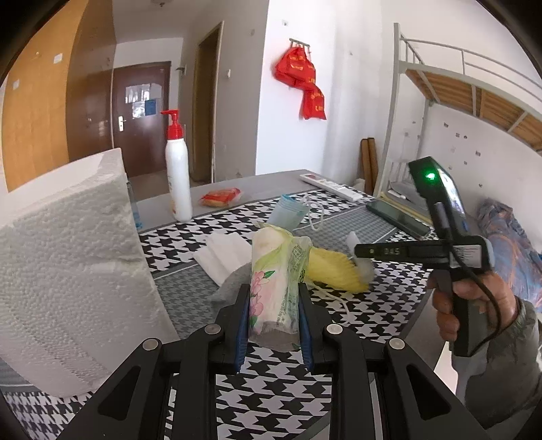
Need depth of the pump bottle at [178, 176] from the camera. [meters] Around 0.307 m
Need depth of the tissue pack at [275, 288] from the camera. [meters] Around 0.103 m
Need depth of the point at [129, 286] from the camera. [meters] Around 0.096 m
